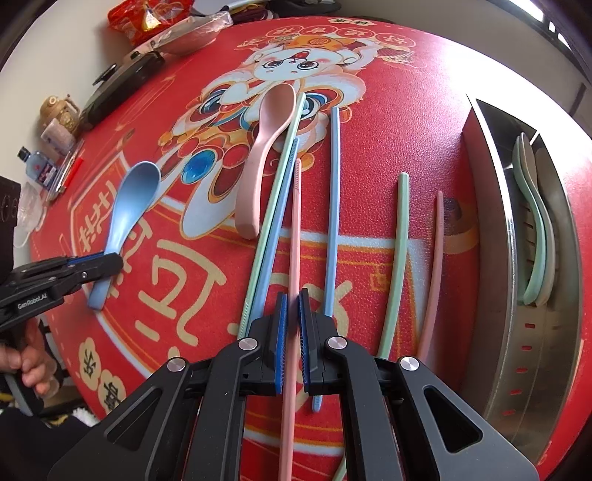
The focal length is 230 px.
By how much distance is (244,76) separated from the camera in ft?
0.780

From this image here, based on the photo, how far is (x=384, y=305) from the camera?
0.386 ft

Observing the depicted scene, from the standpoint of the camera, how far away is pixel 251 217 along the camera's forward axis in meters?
0.137

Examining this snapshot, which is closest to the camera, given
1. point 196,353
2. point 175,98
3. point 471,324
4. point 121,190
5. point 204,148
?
point 471,324

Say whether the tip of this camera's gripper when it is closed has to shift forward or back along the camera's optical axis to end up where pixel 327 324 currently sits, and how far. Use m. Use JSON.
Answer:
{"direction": "back", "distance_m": 0.038}

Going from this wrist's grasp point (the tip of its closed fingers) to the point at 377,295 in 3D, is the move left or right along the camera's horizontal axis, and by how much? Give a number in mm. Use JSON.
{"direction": "right", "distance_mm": 47}

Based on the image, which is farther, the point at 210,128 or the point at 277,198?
the point at 210,128

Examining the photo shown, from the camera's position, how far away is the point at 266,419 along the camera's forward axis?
0.105 m

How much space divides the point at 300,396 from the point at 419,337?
0.075 meters

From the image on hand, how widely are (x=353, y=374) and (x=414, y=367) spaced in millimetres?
22

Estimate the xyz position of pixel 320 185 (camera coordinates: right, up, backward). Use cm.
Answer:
(2.0, 4.1, -15.2)

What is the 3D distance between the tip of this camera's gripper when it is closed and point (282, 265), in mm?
27

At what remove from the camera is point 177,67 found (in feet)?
1.084

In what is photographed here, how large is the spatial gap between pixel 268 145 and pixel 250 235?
2.59 inches

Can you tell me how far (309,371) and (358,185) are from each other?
0.121m

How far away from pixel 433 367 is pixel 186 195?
0.216m

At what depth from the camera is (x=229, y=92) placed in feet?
0.741

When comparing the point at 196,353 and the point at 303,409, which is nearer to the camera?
the point at 303,409

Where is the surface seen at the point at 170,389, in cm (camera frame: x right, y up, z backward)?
(-3.8, -4.5, -5.4)

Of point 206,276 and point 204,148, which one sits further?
point 204,148

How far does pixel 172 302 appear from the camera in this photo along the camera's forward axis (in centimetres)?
14.2

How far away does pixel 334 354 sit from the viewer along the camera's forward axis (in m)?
0.074

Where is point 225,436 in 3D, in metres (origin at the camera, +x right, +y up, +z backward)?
(-0.016, -0.047, -0.040)

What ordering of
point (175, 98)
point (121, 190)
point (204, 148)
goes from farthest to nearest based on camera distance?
point (175, 98)
point (204, 148)
point (121, 190)

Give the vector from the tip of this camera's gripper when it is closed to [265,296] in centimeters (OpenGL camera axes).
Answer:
(-1.6, 0.7, -0.1)

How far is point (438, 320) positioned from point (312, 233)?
3.71 inches

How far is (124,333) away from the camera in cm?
14.1
